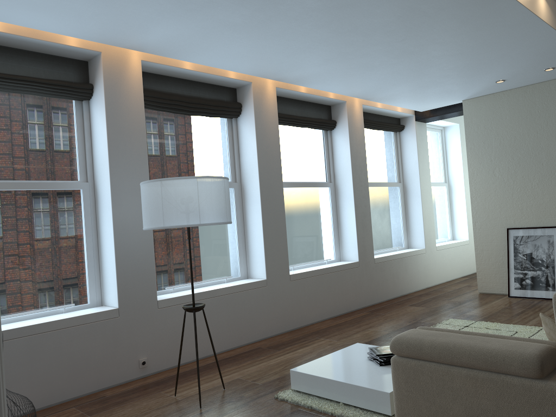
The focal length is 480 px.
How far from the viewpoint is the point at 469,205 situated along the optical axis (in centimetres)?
970

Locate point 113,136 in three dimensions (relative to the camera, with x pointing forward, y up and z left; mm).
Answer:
(4407, 663, 1503)

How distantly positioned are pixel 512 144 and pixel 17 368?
21.9 feet

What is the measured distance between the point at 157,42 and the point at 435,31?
8.35 ft

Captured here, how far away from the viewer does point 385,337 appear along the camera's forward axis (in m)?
5.21

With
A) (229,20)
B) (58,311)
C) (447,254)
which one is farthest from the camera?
(447,254)

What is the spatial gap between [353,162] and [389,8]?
3.26m

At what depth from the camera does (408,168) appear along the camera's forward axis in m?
8.50

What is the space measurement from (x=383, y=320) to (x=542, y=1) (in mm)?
3854

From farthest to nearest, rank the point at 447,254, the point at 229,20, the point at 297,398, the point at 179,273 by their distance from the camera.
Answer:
the point at 447,254 → the point at 179,273 → the point at 229,20 → the point at 297,398

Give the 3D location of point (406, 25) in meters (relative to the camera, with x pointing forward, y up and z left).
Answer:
(4.27, 1.62, -1.14)

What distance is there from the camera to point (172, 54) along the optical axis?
14.9 ft

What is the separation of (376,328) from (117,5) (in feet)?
14.1

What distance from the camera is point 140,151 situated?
4.59m

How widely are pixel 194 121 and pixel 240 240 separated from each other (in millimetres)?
1493

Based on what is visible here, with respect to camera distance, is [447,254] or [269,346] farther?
[447,254]

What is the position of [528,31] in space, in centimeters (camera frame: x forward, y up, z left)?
(466, 171, -242)

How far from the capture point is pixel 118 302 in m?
4.33

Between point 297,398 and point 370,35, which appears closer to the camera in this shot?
point 297,398

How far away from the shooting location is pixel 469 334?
255 cm

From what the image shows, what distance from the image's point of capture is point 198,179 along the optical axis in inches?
140

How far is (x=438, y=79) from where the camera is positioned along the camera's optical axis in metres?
6.13

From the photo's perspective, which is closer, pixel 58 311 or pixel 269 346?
pixel 58 311
